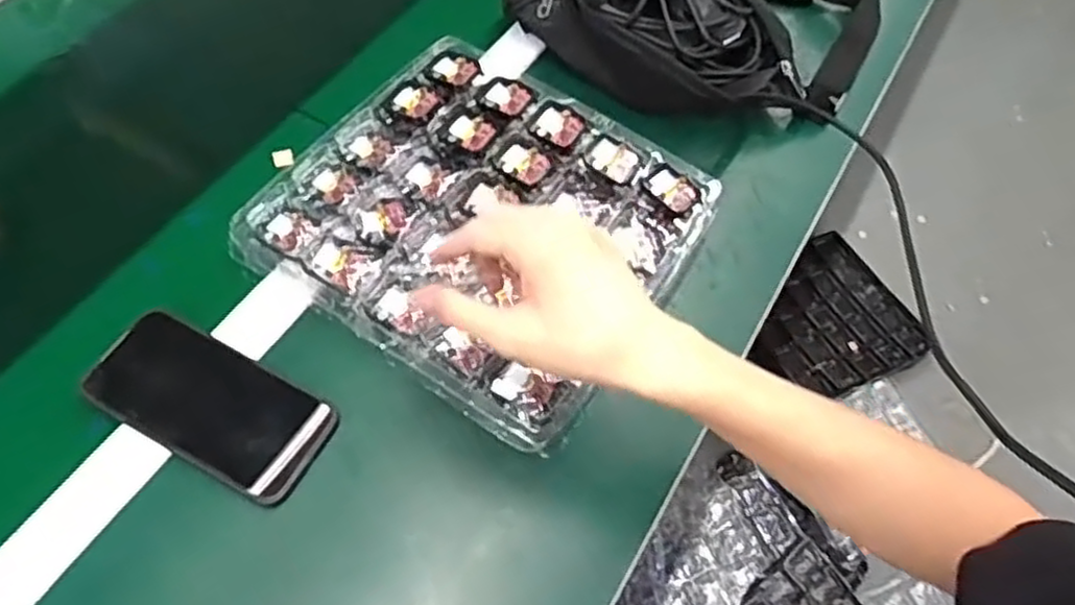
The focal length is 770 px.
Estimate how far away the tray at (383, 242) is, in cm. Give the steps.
Edge pixels: (268, 182), (590, 398)
Physical size ≈ 30.0 cm
Size in pixels = sqrt((590 - 268)^2 + (398 - 182)^2) = 388 px
Depth = focal length * physical size / size in pixels = 770 * 30.0 / 388 = 59.5 cm
